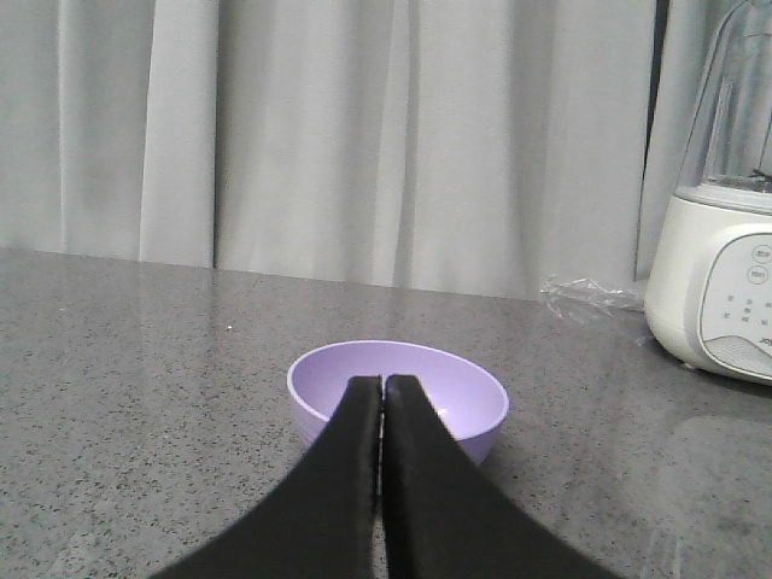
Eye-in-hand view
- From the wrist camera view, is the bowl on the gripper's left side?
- no
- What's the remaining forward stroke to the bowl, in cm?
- about 23.5 centimeters
